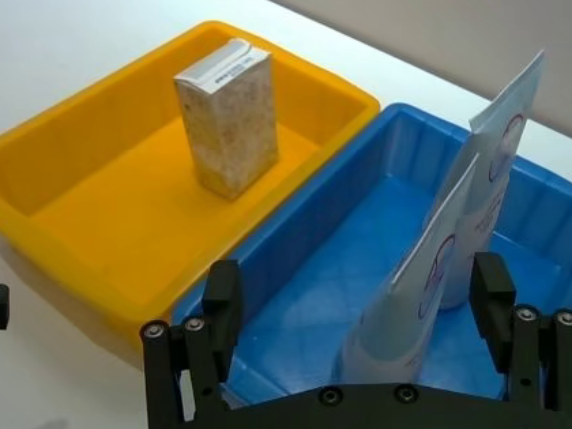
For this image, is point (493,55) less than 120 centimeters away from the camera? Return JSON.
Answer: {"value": true}
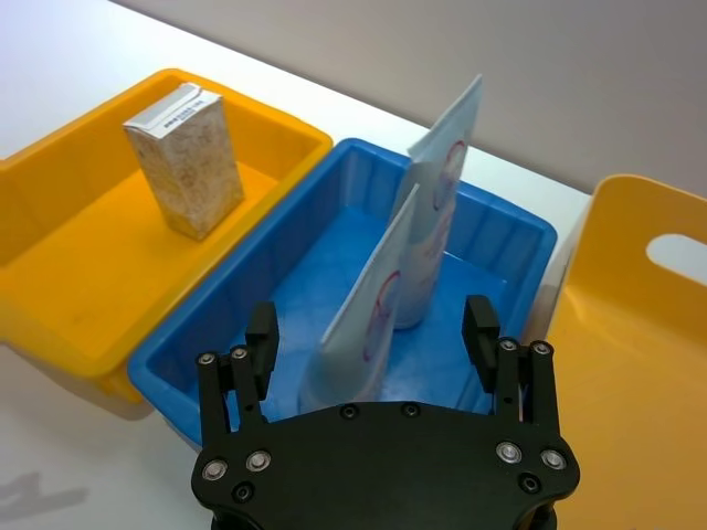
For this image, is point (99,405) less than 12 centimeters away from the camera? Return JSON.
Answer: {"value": false}
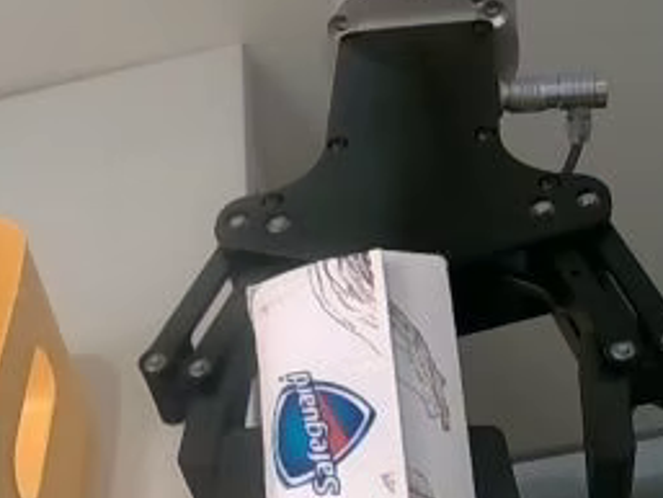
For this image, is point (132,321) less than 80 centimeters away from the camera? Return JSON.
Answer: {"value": true}
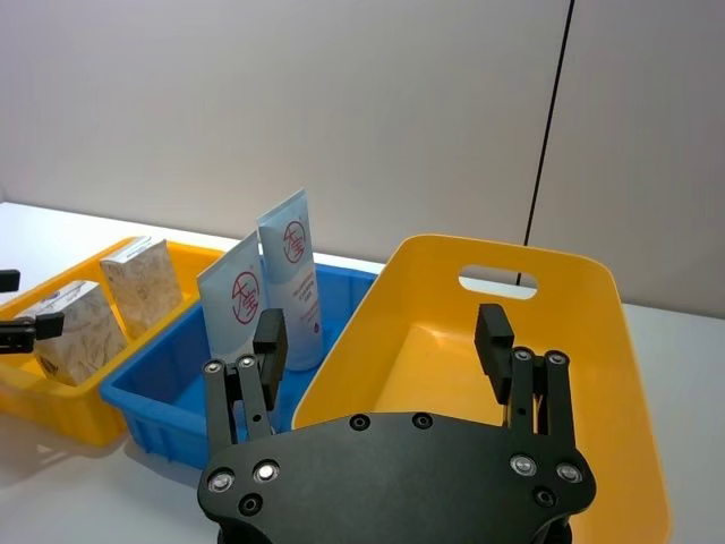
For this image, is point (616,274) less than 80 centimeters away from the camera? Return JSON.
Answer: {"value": true}
